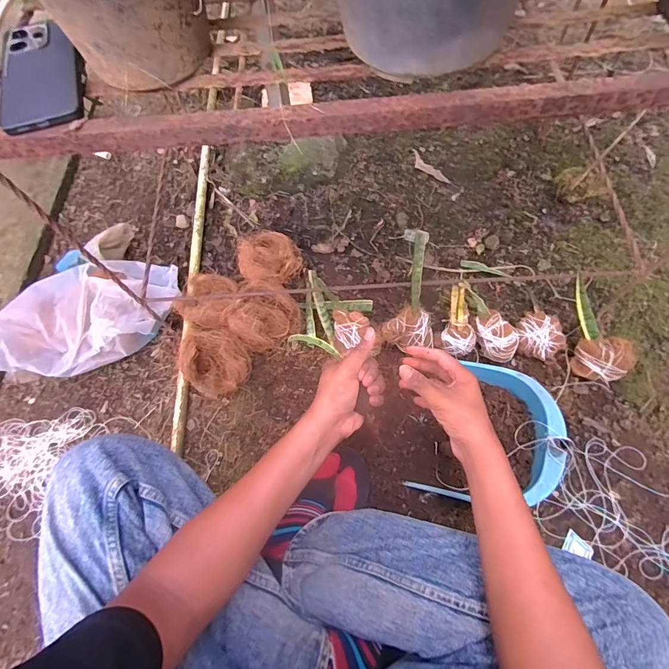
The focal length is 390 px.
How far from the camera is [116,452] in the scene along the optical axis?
473 millimetres

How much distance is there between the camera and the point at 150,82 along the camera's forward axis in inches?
15.59

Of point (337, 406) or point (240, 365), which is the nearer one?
point (337, 406)

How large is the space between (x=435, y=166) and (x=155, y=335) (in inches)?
30.94

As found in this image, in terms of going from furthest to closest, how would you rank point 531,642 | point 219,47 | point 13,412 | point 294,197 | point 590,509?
point 294,197 → point 13,412 → point 590,509 → point 219,47 → point 531,642

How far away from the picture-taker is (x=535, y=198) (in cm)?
93.9

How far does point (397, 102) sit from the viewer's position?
1.260ft

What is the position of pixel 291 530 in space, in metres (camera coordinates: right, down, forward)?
(-0.062, 0.286, 0.570)

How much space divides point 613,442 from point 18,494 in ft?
3.60

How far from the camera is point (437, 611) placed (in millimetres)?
444

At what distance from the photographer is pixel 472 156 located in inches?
38.98

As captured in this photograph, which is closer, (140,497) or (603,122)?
(140,497)

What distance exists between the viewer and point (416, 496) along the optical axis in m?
0.68

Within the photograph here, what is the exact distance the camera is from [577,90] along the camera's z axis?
0.38 metres

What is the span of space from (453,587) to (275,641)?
8.75 inches

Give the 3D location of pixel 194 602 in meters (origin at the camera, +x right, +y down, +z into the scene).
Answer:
(-0.136, 0.260, 0.379)

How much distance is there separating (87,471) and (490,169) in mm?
1028

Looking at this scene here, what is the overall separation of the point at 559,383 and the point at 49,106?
89.7 cm

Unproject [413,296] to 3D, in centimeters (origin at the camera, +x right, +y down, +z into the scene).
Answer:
(14.2, -6.9, 69.8)

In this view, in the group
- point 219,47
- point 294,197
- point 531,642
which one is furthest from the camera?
point 294,197

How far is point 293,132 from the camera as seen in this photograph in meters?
0.39

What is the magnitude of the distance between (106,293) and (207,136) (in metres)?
0.51

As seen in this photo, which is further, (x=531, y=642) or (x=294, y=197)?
(x=294, y=197)
